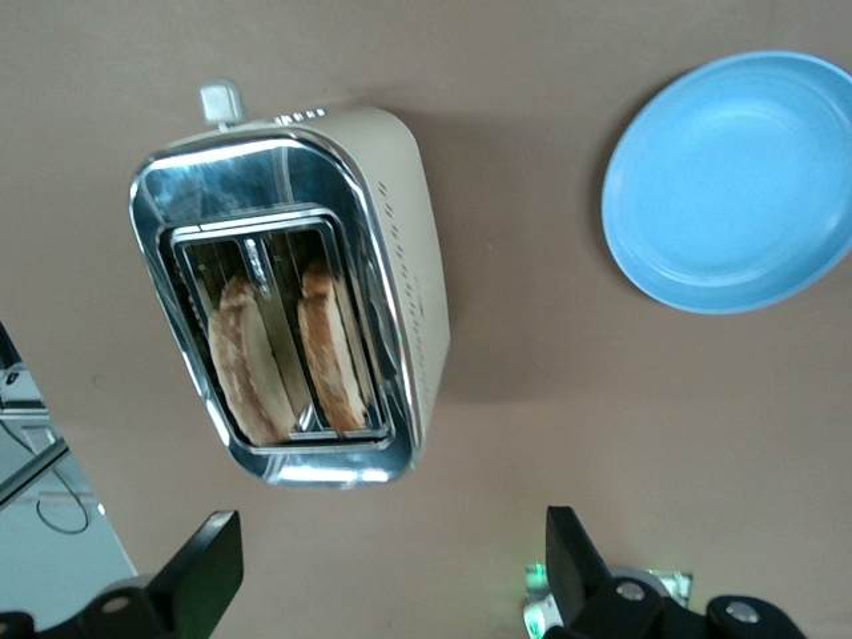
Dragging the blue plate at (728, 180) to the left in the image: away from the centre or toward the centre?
Toward the centre
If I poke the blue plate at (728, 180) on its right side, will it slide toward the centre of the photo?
Yes
